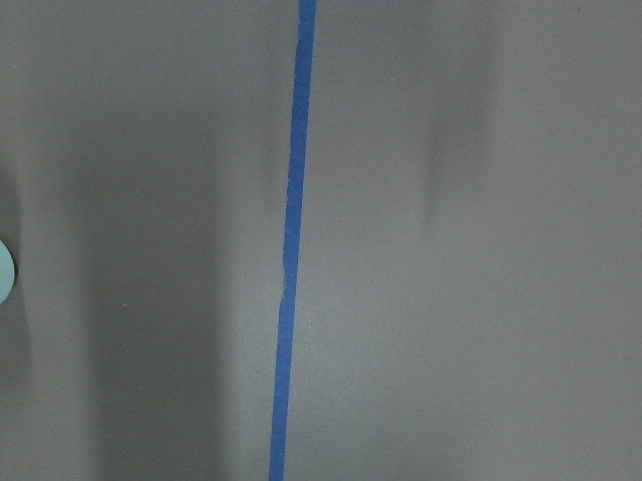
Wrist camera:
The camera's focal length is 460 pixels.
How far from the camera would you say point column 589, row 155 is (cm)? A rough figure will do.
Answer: Somewhere near 29 cm.
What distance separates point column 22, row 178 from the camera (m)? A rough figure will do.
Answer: Its depth is about 0.28 m.
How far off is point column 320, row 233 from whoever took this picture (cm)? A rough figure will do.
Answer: Roughly 29 cm.
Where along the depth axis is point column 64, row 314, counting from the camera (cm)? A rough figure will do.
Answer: That's 29 cm.
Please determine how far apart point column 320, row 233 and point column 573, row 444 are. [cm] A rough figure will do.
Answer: ~23 cm
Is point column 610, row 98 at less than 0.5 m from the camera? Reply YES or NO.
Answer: YES
